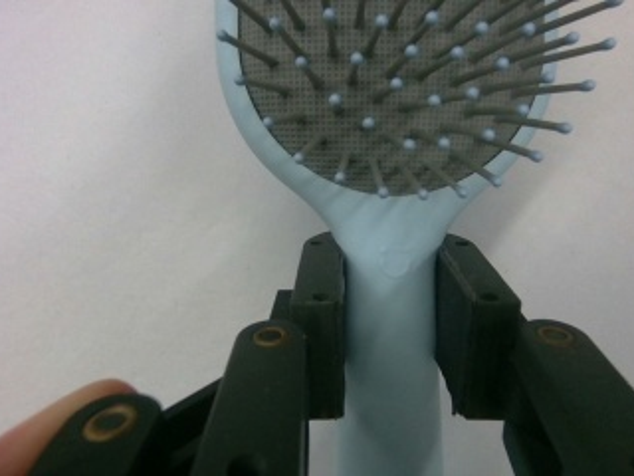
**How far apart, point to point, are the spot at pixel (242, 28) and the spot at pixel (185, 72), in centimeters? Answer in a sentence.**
The vector from the spot at pixel (242, 28) to the spot at pixel (185, 72) has a length of 8.5 cm.

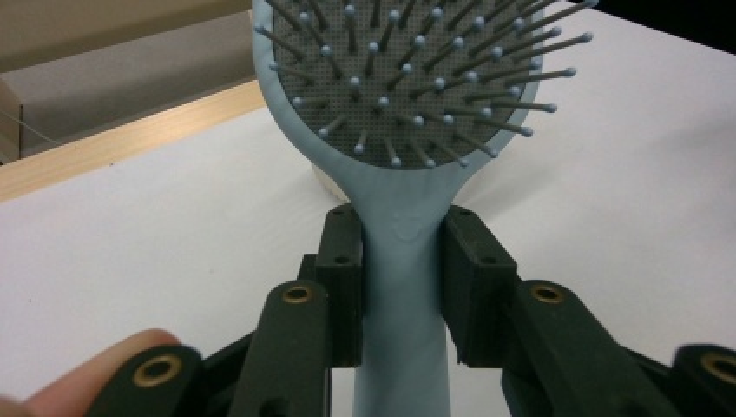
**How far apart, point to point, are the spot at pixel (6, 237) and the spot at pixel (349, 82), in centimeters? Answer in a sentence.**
The vector from the spot at pixel (6, 237) to the spot at pixel (349, 82) has a length of 32.2 cm.

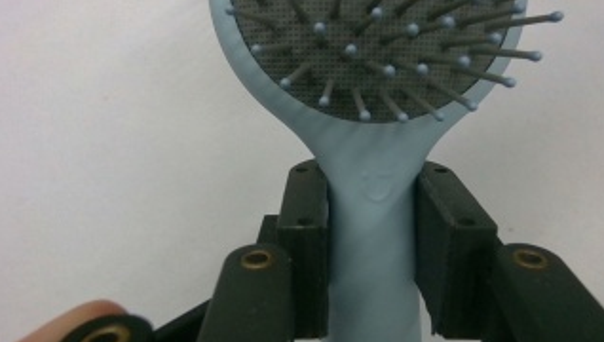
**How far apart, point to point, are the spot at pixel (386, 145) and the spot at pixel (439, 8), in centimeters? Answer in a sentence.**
The vector from the spot at pixel (386, 145) to the spot at pixel (439, 8) has a length of 2.9 cm.

